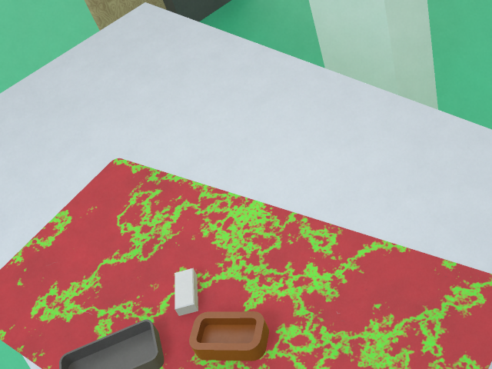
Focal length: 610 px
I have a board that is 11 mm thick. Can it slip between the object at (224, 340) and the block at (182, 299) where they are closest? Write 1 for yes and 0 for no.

1

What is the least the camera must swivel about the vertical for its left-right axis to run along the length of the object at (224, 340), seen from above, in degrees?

About 11 deg.

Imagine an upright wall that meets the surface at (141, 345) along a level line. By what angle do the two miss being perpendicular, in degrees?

About 0 deg.

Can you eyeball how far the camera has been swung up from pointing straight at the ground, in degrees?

About 49 deg.

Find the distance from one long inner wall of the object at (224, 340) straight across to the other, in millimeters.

About 30 mm.

